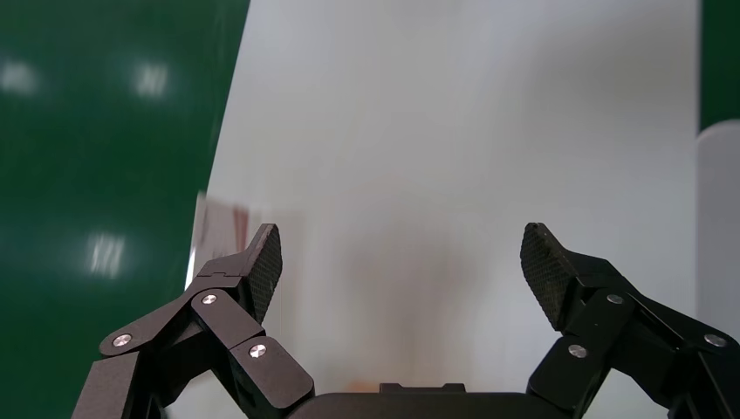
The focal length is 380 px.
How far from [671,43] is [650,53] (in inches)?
1.14

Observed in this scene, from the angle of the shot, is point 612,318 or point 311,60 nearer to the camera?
point 612,318

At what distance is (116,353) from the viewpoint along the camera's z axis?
0.088 meters

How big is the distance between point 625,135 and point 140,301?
629mm

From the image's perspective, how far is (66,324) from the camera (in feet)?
1.539

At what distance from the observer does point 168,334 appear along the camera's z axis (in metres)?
0.098

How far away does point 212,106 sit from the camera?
0.508 m

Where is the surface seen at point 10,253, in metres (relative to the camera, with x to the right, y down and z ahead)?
(-0.470, 0.051, 0.491)

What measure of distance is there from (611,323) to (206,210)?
447mm

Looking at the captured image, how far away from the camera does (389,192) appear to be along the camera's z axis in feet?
1.539

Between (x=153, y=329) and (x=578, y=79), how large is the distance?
0.531 meters

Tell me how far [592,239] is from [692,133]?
0.596ft

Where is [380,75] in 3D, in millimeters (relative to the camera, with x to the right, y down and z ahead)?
(12, -182, 497)

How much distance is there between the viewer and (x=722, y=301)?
0.417m

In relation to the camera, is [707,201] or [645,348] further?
[707,201]

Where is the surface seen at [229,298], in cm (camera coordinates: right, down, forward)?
(-4.0, 2.4, 10.7)

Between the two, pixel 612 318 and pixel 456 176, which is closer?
pixel 612 318

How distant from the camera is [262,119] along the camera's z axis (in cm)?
49.9

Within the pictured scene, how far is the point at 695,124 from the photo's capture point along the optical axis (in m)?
0.454

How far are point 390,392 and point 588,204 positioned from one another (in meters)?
0.452

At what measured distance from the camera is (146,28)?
53.7 cm
